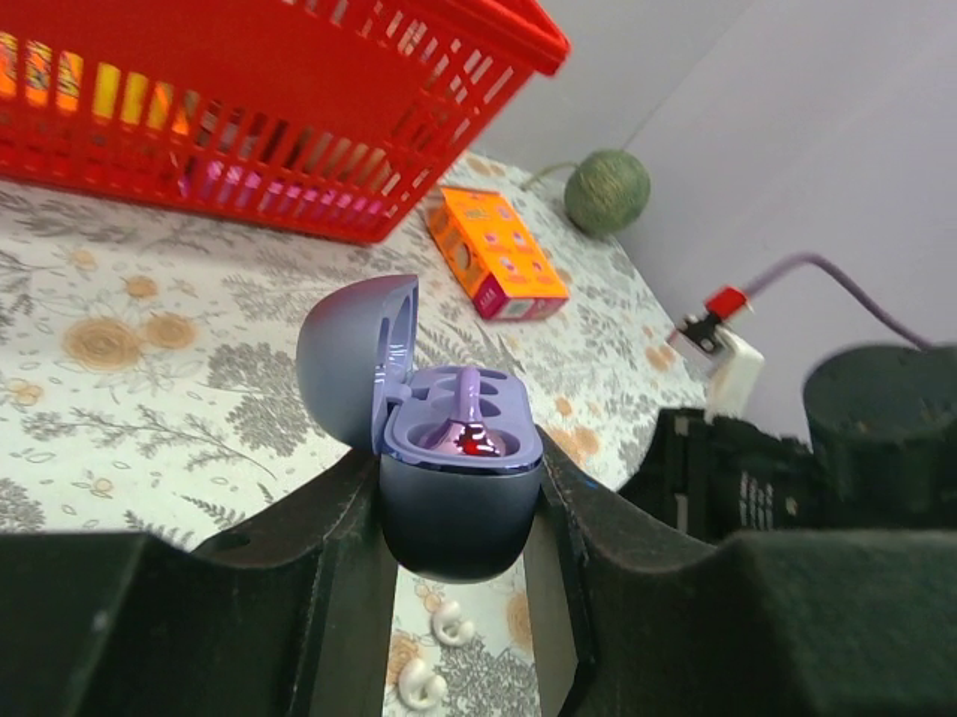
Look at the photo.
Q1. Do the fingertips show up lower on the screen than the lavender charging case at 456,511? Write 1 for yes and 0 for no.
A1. 0

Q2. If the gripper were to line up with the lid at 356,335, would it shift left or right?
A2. left

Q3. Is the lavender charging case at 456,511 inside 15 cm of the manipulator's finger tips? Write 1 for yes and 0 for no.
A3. 1

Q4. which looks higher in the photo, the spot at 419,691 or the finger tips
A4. the finger tips

